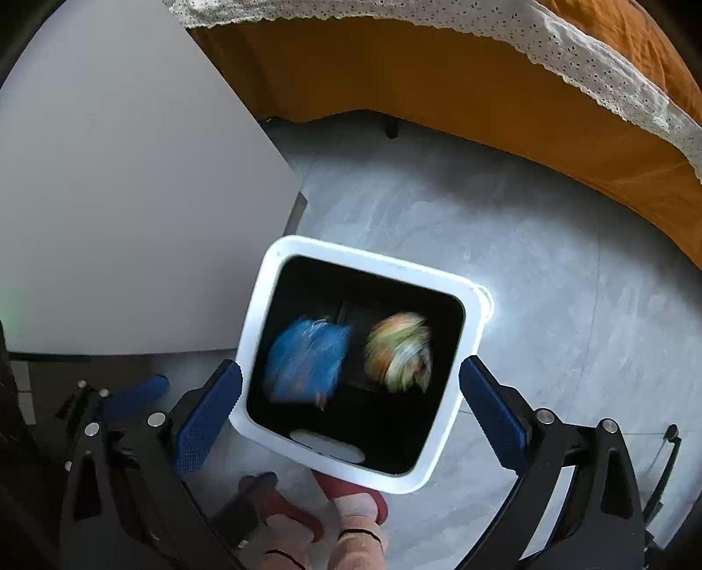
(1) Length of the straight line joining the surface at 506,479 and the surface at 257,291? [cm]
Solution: 62.4 cm
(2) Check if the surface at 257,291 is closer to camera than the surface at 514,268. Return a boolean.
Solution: true
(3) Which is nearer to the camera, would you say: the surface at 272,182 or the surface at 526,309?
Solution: the surface at 272,182
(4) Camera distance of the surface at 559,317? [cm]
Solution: 43.8 cm
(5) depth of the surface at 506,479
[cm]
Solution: 40.7 cm
